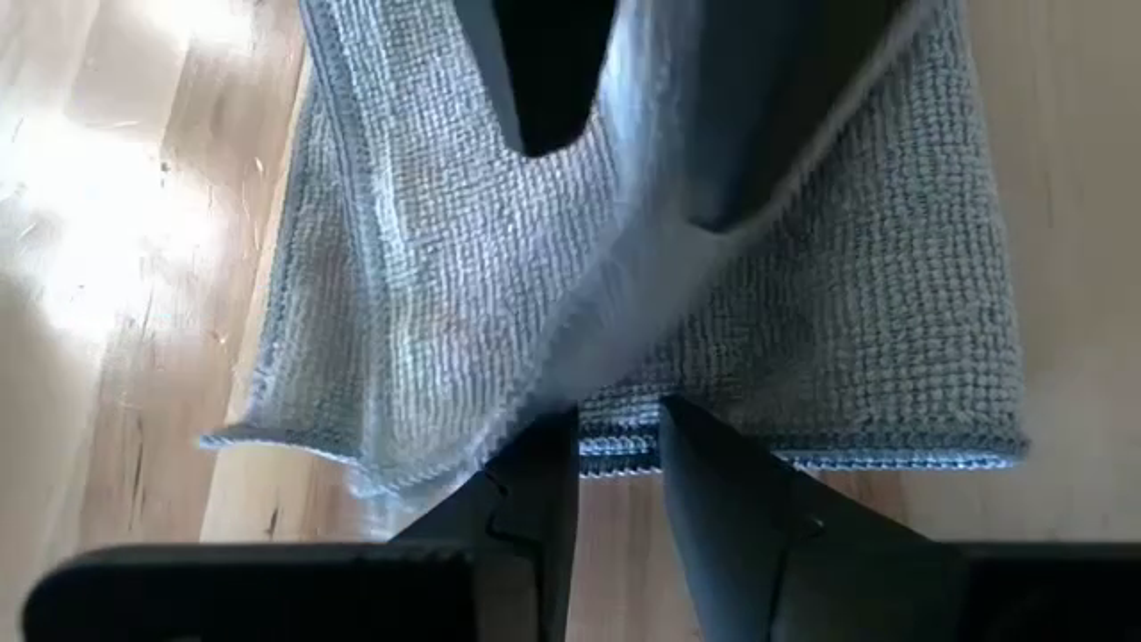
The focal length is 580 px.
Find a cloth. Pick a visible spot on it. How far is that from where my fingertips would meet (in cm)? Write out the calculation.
Where the fingertips would meet: at (628, 427), depth ≈ 11.0 cm
Cloth: at (476, 261), depth ≈ 12.5 cm
Forward = object depth − fingertip depth = 12.5 − 11.0 = 1.5 cm
Right of the fingertips ≈ -3.1 cm
Down from the fingertips ≈ -3.3 cm
Distance = √(forward² + right² + down²) = √(1.5² + (-3.1)² + (-3.3)²) = 4.8 cm
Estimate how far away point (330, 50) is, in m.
0.14
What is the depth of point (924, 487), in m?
0.10
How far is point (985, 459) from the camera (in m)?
0.10
